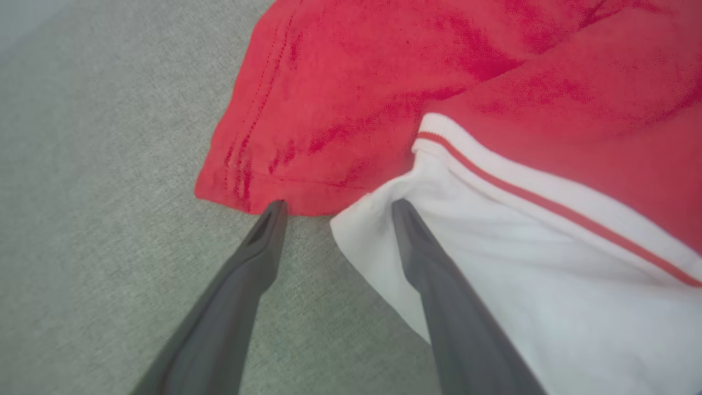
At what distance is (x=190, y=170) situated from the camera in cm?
12.8

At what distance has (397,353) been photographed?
0.344ft

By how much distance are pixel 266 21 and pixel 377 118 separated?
0.078 m

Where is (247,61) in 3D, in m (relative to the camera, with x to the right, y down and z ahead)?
(-0.050, -0.063, 0.130)

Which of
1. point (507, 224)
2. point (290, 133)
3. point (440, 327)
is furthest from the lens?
point (290, 133)

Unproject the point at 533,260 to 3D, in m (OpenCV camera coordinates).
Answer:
(0.070, 0.028, 0.099)

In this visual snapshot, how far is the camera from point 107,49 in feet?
0.525

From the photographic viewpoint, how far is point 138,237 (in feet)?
0.400

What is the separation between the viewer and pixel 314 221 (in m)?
0.118

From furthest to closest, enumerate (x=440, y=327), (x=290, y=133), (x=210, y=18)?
(x=210, y=18)
(x=290, y=133)
(x=440, y=327)

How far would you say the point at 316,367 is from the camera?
0.105 meters

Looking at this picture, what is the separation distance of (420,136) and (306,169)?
0.165ft

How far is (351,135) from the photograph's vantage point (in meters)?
0.121

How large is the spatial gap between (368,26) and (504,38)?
6.6cm

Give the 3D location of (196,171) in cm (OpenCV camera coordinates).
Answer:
(-7.3, -0.8, 12.8)

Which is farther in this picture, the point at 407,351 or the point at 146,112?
the point at 146,112

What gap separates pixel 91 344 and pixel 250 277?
0.107 meters

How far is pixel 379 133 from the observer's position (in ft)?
0.394

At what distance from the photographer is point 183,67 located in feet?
0.478

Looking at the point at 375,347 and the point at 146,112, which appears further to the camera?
the point at 146,112

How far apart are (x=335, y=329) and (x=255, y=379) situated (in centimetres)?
3.8

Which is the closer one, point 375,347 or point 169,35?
point 375,347
